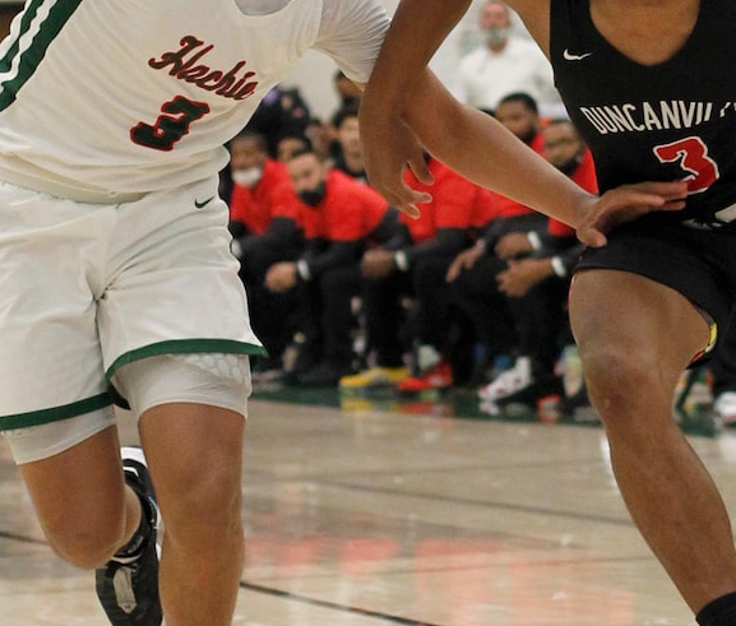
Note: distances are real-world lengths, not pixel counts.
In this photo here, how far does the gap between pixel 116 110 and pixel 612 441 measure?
109cm

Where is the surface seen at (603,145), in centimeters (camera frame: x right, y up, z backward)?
(45, 32, -428)

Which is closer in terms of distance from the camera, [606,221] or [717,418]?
[606,221]

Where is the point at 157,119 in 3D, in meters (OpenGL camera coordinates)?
(-0.39, 0.36, -4.16)

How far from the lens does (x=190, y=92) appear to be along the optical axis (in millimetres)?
4126

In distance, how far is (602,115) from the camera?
13.8ft

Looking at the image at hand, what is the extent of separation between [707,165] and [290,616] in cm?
205

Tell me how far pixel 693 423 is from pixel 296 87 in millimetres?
7434

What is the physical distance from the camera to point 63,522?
169 inches

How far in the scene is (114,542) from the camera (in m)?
4.41

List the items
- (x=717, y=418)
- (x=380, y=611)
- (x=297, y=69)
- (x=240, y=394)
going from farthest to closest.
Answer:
1. (x=297, y=69)
2. (x=717, y=418)
3. (x=380, y=611)
4. (x=240, y=394)

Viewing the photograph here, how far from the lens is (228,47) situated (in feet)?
13.3

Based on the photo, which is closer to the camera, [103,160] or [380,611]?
[103,160]

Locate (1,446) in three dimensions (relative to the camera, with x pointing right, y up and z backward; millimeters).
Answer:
(-1692, -619, -10445)

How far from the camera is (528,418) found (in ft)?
36.1

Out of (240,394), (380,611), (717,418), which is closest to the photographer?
(240,394)

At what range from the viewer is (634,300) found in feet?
13.4

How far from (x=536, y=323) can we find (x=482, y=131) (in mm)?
6872

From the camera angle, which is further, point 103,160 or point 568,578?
point 568,578

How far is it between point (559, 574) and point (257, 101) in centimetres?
243

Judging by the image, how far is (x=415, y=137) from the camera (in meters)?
4.51

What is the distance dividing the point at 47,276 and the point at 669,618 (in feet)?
6.86

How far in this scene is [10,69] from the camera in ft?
14.0
